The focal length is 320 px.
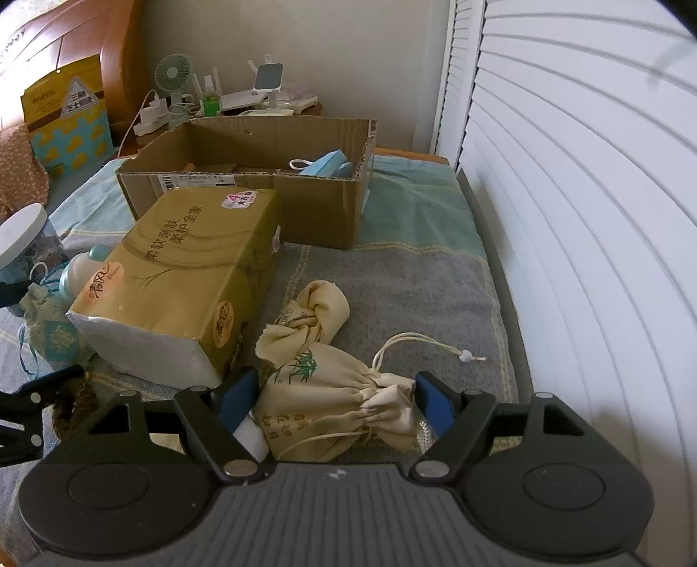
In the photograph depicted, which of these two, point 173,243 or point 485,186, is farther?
point 485,186

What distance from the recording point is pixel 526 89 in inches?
7.90

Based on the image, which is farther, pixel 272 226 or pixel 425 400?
pixel 272 226

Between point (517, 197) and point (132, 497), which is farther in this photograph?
point (517, 197)

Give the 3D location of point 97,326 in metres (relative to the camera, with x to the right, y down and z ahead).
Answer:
(-0.129, 0.014, 0.139)

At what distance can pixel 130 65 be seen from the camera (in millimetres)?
588

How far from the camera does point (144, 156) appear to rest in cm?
26.2

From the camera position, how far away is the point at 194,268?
0.515 feet

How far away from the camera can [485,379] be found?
179 mm

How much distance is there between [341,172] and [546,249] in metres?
0.179

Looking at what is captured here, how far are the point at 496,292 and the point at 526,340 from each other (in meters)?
0.062

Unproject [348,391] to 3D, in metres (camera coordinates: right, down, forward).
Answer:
(0.004, 0.037, 0.126)

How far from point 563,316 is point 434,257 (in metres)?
0.112

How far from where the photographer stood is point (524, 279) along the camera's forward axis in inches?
8.70

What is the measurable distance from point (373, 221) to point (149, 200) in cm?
20.6

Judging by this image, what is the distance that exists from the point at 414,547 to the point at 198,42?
112.1 centimetres

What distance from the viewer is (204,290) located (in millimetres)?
148

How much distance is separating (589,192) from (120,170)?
0.363 meters

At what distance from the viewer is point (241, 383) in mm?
110

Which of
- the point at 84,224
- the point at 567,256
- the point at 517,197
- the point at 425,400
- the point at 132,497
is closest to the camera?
the point at 132,497

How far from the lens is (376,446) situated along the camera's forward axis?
14.2cm

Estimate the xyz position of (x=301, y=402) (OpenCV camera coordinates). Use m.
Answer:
(-0.014, 0.040, 0.123)

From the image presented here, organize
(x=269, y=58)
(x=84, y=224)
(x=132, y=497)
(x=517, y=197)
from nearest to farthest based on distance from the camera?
(x=132, y=497) < (x=517, y=197) < (x=84, y=224) < (x=269, y=58)
